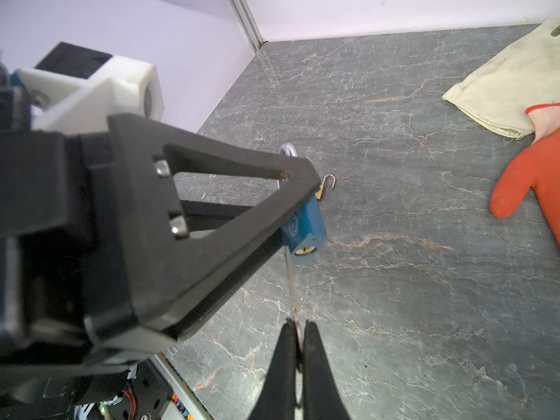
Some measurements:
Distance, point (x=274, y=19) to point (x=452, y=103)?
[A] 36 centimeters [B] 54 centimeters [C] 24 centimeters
B
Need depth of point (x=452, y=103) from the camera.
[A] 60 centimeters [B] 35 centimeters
B
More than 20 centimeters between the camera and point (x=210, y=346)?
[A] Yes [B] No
A
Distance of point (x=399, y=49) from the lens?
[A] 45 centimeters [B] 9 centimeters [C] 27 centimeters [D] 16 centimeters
A
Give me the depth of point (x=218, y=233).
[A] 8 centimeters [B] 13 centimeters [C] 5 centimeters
A
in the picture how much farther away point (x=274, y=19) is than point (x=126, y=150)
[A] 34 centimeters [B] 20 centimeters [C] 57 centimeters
C
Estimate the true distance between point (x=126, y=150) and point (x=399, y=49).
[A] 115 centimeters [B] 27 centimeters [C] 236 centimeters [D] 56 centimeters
D
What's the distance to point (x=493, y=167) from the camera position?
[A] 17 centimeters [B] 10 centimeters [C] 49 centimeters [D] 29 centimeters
D
